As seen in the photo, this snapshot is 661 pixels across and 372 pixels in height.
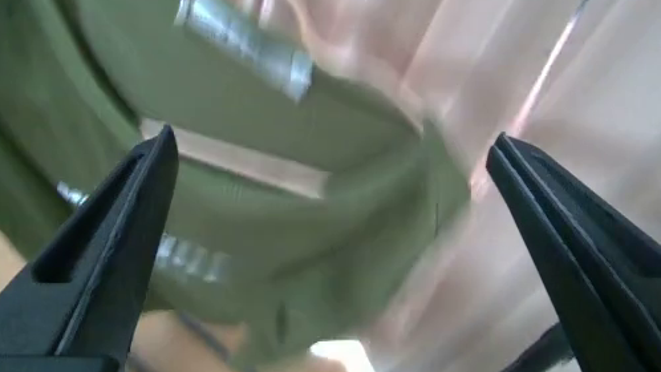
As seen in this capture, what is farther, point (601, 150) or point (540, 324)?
point (540, 324)

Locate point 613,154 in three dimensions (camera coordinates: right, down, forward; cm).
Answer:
(35.1, -3.9, 55.1)

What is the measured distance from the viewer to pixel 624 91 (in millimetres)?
505

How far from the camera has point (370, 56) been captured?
617mm

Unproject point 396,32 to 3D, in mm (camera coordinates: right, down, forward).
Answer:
(87, -205, 573)

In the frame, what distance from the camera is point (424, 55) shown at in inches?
22.77

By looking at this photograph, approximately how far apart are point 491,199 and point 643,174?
0.192 m

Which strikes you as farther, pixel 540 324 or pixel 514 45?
pixel 540 324

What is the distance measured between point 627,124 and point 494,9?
207mm

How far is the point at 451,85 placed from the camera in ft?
1.928

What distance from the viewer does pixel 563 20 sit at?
1.599 feet

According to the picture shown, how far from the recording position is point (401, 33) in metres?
0.572

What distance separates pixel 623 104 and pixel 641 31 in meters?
0.085

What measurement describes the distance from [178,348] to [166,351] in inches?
1.02

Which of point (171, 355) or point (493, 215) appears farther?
point (171, 355)

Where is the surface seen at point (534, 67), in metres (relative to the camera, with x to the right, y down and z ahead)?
(0.247, -0.145, 0.529)

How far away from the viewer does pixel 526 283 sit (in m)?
0.727

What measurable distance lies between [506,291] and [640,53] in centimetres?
42.8

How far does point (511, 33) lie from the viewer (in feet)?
1.698

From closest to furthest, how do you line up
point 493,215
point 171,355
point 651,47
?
point 651,47
point 493,215
point 171,355

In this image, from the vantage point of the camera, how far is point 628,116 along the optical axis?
51.8 cm

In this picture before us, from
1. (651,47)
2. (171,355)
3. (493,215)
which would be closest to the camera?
(651,47)

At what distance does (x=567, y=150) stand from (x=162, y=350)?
2.893 ft
